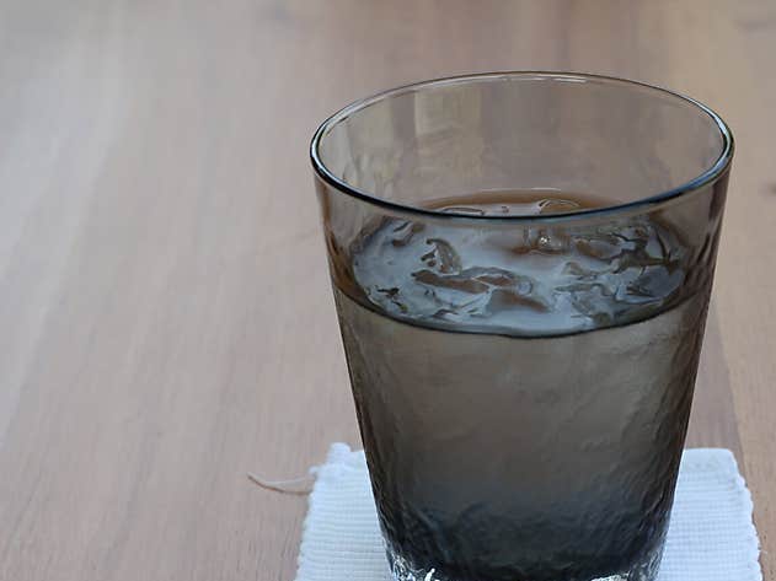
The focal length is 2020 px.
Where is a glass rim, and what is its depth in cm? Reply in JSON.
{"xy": [519, 218], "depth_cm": 36.6}
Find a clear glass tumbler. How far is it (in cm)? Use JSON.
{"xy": [523, 333], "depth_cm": 38.7}
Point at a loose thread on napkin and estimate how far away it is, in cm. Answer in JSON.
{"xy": [287, 484], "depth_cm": 48.1}
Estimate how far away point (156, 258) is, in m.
0.583
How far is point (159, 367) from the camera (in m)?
0.527
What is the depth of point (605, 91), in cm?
43.5
